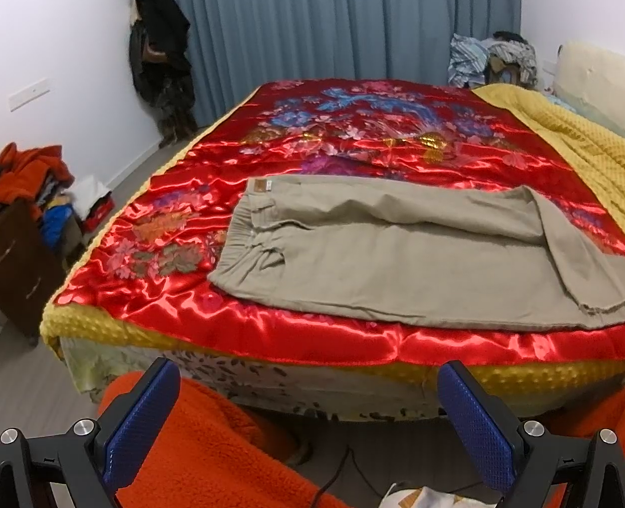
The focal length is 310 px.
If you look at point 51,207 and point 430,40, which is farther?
point 430,40

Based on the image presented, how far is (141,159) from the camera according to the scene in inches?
88.40

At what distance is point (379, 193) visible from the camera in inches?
20.02

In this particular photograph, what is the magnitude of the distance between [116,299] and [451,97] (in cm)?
158.8

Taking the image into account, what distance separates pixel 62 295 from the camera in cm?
44.9

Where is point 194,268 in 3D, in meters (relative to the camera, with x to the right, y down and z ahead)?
(-0.183, 0.021, 0.456)

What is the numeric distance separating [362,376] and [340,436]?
44.7cm

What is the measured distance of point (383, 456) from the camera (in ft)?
2.066

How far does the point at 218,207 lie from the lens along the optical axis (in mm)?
598

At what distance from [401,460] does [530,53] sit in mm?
2693

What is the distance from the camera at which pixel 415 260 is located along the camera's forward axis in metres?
0.441

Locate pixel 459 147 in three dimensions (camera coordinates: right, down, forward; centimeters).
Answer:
(39.8, -29.4, 74.2)

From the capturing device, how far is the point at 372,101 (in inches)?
46.46

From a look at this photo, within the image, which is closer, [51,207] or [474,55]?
[51,207]

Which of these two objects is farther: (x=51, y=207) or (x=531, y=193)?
(x=51, y=207)

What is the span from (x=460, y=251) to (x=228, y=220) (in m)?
0.406

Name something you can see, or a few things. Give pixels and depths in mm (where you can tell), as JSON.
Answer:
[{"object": "red satin bedspread", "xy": [360, 152], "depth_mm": 681}, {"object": "black cable", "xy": [312, 507]}, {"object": "clothes-piled cabinet", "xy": [5, 241]}, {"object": "person", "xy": [236, 482], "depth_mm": 193}]

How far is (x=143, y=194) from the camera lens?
70.0 centimetres
